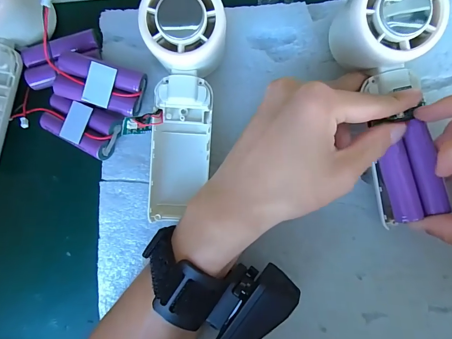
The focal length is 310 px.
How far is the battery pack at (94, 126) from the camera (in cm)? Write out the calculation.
Endpoints: (41, 115), (115, 143)
Real size ≈ 6.4 cm
Apparent size = sqrt((115 - 41)^2 + (143 - 115)^2) = 79 px
Distance from the camera = focal length * real size / apparent size = 310 * 6.4 / 79 = 25.1 cm
